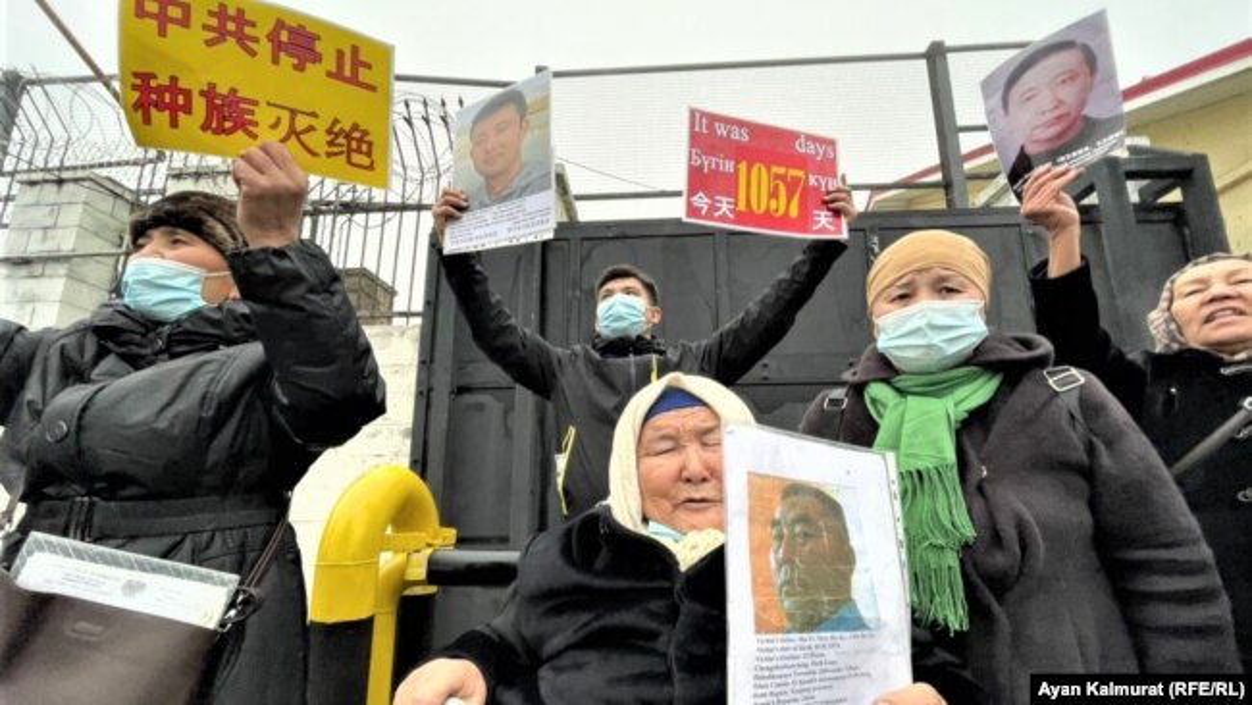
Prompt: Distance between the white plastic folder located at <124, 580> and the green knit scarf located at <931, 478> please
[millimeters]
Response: About 1211 mm.

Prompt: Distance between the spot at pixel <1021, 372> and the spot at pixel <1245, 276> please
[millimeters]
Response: About 690 mm.

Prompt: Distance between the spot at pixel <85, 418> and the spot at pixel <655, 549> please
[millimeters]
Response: About 967 mm.

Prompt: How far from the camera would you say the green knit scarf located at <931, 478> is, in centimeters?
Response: About 138.3 cm from the camera.

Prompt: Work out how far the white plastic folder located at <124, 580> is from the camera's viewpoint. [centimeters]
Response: I'd say 116.4 cm.

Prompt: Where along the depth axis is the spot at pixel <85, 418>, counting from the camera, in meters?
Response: Its depth is about 1.400 m.

